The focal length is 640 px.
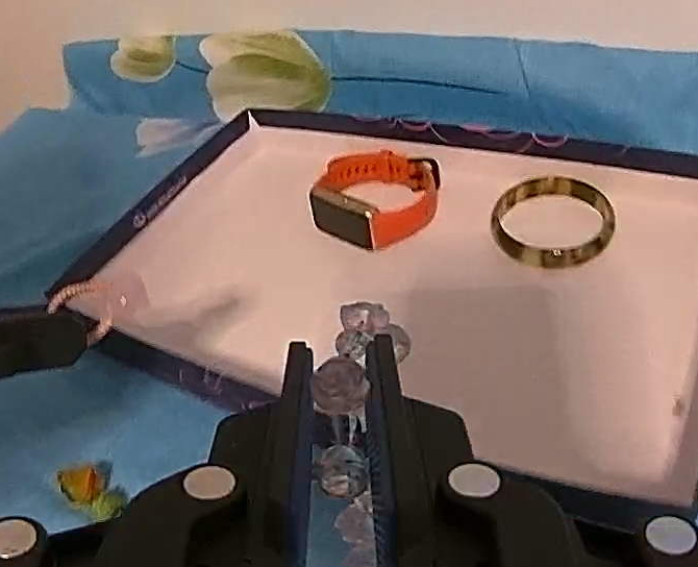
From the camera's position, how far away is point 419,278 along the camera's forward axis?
0.30m

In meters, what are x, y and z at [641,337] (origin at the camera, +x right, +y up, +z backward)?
(0.122, -0.025, -0.248)

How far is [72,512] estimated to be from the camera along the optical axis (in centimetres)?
23.7

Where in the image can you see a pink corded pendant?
[113,301]

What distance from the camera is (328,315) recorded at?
0.969 feet

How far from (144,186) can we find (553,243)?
0.27 metres

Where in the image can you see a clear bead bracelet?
[342,390]

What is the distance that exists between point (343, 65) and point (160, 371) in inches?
10.44

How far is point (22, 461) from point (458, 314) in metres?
0.21

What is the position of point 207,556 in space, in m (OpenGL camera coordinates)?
(-0.017, -0.035, -0.075)

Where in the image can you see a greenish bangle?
(555,223)

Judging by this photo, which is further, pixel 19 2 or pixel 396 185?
pixel 19 2

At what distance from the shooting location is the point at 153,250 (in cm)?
34.7

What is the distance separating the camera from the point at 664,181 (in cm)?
29.3

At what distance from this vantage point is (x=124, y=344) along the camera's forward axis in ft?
0.91

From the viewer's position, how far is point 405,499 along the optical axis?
0.08 meters

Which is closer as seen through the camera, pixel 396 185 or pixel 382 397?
pixel 382 397

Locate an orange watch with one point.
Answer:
[378,202]

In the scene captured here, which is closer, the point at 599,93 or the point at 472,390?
the point at 472,390

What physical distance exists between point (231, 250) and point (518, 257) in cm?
15.2

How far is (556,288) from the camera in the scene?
10.95 inches
